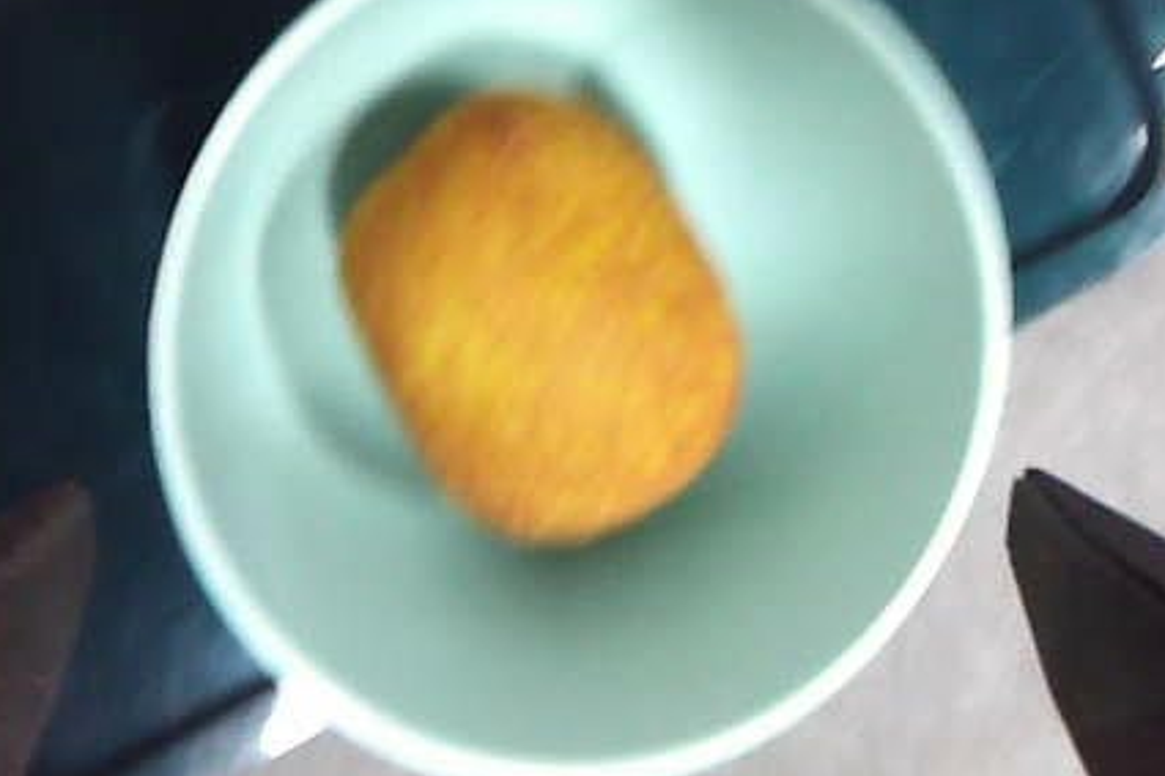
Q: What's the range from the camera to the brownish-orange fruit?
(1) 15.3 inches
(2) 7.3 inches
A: 2
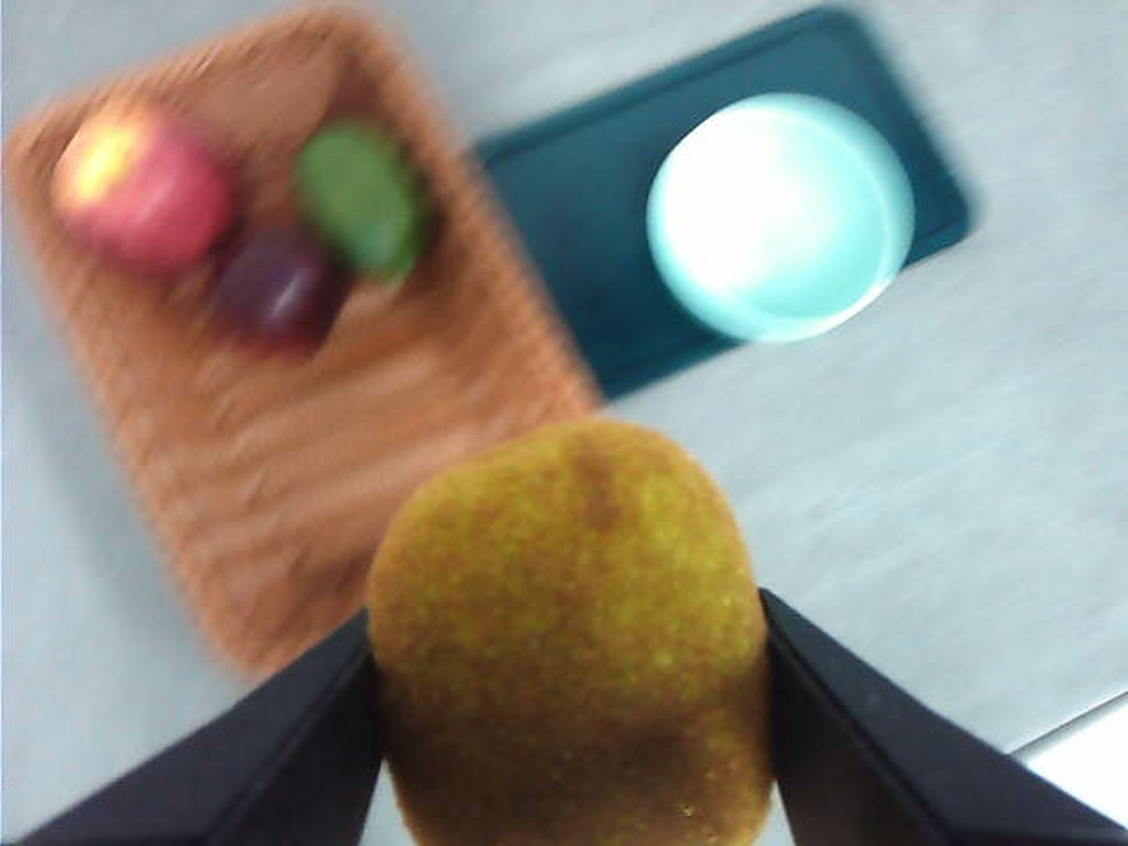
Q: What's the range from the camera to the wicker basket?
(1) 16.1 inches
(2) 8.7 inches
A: 1
